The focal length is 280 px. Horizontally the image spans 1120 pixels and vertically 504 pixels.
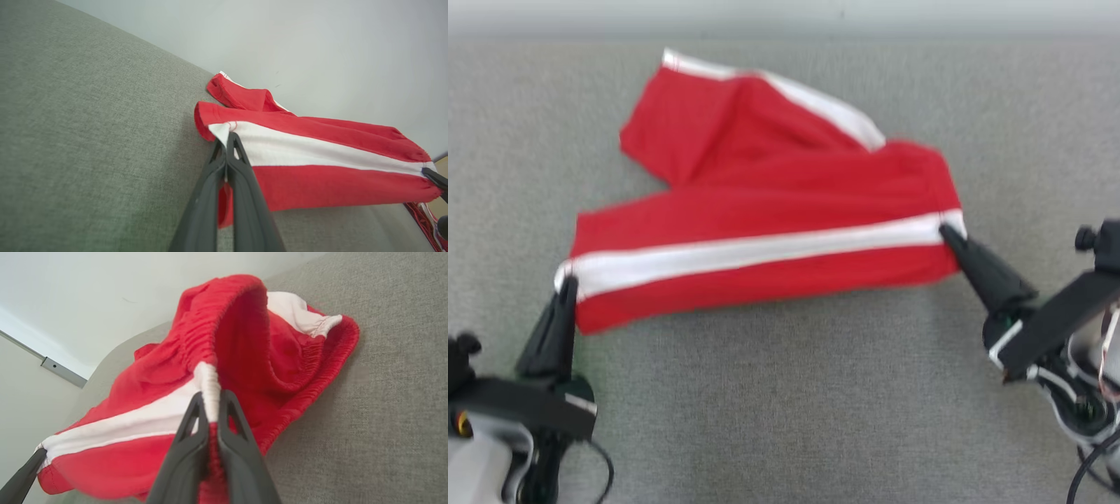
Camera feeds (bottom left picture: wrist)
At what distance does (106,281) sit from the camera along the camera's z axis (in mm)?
662

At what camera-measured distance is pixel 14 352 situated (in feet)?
3.18

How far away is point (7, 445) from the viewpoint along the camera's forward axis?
0.91 m

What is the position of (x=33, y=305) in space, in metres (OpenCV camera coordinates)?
(-0.550, -0.211, 0.806)

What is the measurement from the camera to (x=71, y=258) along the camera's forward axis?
628mm

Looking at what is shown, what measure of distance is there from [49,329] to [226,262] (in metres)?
0.68

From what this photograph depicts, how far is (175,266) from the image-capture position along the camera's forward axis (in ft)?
1.90

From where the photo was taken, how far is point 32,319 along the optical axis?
870 mm

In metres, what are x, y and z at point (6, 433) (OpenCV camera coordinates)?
(-0.734, 0.186, 0.914)

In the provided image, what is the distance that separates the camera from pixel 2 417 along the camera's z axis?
3.009 feet

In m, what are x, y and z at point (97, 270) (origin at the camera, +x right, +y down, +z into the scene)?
(-0.286, -0.244, 0.639)

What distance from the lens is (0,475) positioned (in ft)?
2.86

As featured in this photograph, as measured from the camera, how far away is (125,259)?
23.47 inches
